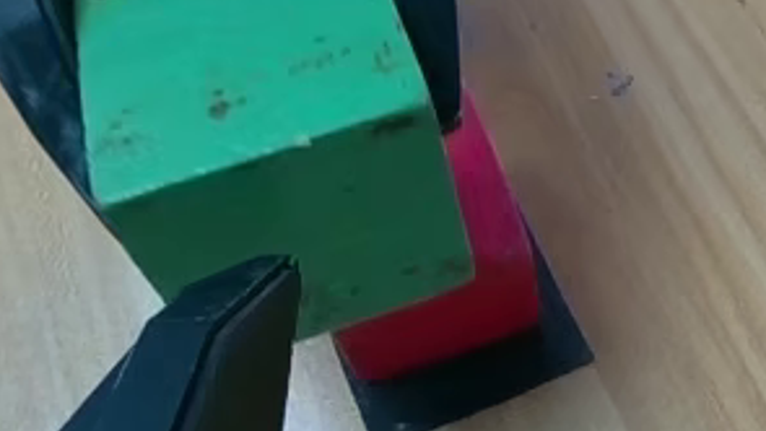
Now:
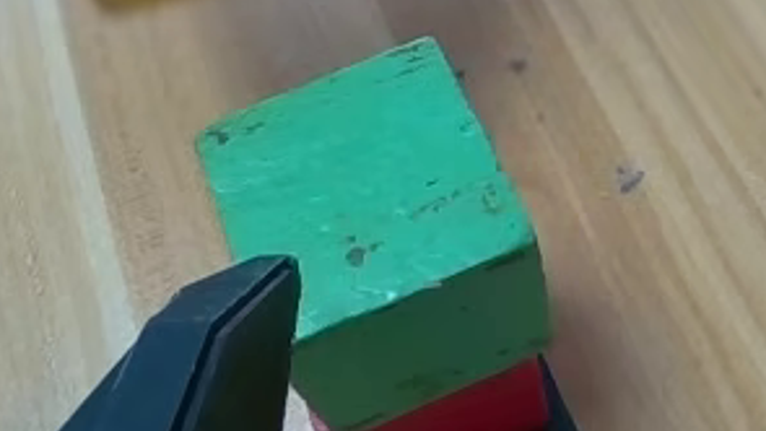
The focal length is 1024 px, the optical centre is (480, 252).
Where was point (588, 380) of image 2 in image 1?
[582, 271]
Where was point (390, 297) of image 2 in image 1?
moved
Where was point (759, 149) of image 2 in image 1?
[744, 53]
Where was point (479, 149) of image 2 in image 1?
moved
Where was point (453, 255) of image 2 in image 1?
moved
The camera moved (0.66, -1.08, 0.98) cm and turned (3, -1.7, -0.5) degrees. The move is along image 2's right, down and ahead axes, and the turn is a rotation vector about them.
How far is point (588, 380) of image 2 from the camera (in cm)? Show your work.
In image 1: (582, 271)
Lens distortion: small
With the camera's turn undone = (582, 271) rotated by (-3, 1.7, 0.5) degrees = (613, 326)
Parallax in y = 326 − 380 = -54 px
Pixels from centre = 326 − 252 = 74 px
Depth = (focal length × move down − pixels from centre × move ahead) ÷ parallax = (1024 × (-1.08) − 74 × 0.98) ÷ (-54) = (-1105.92 − 72.52) ÷ (-54) = -1178.44 ÷ (-54) = 21.8 cm
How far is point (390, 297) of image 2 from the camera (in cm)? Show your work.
In image 1: it moved, so can't triangulate
Estimated depth ≈ 14.6 cm
